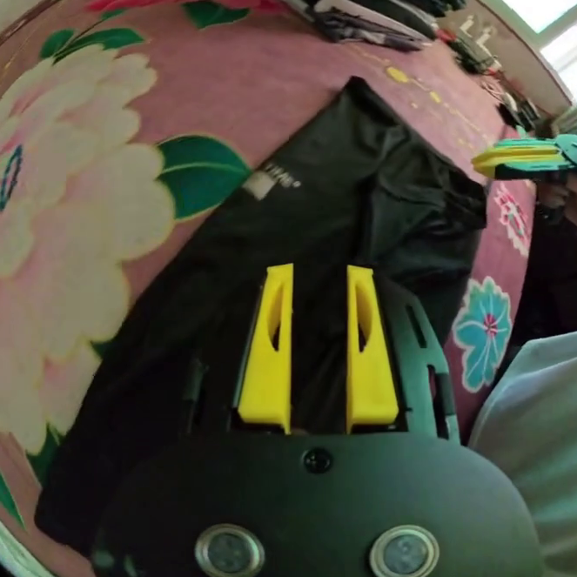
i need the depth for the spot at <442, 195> About 12.6 in.
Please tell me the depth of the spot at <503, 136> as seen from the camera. About 18.2 in.
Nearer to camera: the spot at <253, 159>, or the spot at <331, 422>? The spot at <331, 422>.
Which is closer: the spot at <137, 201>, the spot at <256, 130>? The spot at <137, 201>.
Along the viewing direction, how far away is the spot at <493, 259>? About 13.8 in.
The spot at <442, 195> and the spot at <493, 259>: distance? About 6.7 in.
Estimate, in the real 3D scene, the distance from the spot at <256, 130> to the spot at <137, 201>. About 6.8 in.
